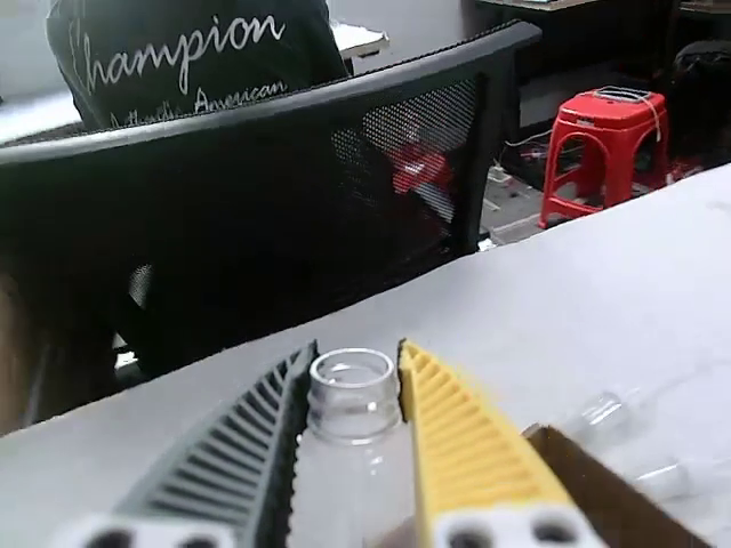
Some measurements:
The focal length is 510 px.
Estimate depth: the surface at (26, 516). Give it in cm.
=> 34.6 cm
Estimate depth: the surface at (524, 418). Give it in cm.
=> 34.3 cm
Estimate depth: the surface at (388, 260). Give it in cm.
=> 56.3 cm
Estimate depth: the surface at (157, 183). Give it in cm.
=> 38.8 cm
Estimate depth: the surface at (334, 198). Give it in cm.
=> 47.3 cm
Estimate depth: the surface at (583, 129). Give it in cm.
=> 152.8 cm
